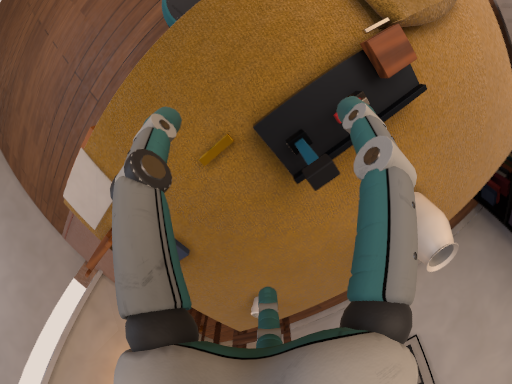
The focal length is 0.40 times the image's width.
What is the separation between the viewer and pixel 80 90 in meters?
1.009

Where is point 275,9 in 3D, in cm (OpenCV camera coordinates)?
(4.3, -40.2, 32.1)

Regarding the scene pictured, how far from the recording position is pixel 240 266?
67.9 cm

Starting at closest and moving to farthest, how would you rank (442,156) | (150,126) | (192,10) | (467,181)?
1. (150,126)
2. (192,10)
3. (442,156)
4. (467,181)

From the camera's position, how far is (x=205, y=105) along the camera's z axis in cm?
43.2

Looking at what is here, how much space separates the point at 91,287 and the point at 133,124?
96.16 inches

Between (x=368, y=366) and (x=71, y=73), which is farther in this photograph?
(x=71, y=73)

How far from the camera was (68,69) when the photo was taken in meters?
0.906

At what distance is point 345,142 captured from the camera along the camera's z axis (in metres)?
0.408

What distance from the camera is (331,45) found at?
357 millimetres

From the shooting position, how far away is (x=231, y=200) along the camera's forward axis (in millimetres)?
551

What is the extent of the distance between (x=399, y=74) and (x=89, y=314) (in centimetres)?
304.7

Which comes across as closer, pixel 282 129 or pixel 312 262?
pixel 282 129

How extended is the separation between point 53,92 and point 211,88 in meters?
1.840

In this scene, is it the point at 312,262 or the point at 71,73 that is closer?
the point at 312,262

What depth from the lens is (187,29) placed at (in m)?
0.341

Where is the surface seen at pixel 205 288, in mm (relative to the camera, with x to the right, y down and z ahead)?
(-207, 395, 754)

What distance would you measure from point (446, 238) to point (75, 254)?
3.240 meters

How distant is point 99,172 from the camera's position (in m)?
0.504

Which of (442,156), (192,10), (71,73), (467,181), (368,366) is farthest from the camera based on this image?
(71,73)

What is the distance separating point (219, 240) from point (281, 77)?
19.41 inches

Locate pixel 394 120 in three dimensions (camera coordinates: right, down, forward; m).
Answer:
(0.368, -0.190, 0.431)

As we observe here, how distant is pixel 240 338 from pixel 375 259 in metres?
1.387
